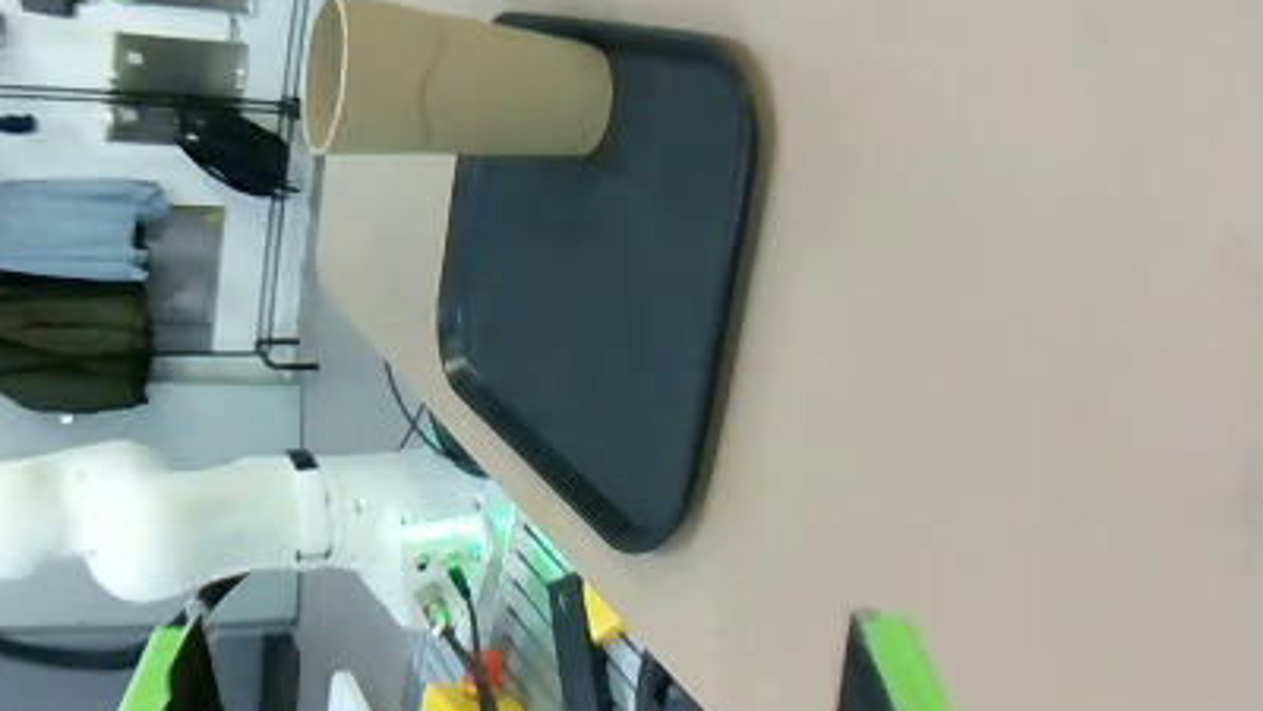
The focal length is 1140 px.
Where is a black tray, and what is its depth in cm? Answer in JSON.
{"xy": [588, 282], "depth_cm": 64.5}
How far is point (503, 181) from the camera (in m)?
0.749
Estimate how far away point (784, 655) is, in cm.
47.7
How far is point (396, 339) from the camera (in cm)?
95.4
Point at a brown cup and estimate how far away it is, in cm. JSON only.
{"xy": [399, 77], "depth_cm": 55.9}
